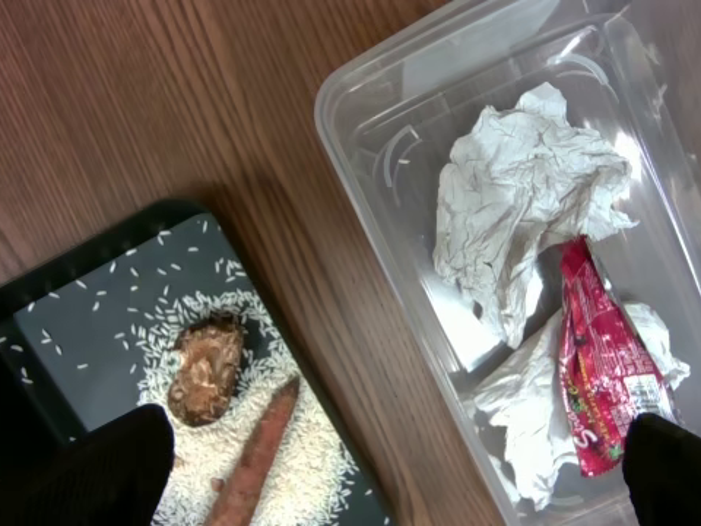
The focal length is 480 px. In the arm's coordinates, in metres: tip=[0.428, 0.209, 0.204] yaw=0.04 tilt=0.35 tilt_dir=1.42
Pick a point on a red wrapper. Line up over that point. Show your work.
Red wrapper: at (614, 387)
Where the gripper would land: (376, 278)
Error right in the image ≈ 0.136 m
Error up in the image ≈ -0.056 m
Image right, in the arm's axes = (cos(yaw), sin(yaw)) = (cos(0.04), sin(0.04)) = (0.999, 0.040)
Image up, in the arm's axes = (-sin(yaw), cos(yaw)) = (-0.040, 0.999)
Move = error right × image right + error up × image up = 0.136 × (0.999, 0.040) + (-0.056) × (-0.040, 0.999) = (0.138, -0.051) m
Target = tip + move = (0.428, 0.209) + (0.138, -0.051) = (0.566, 0.158) m
Length of the move = √(0.138² + (-0.051)²) = 0.147 m
Lined up to begin with (within 0.02 m)? 0.147 ≥ 0.02, so no
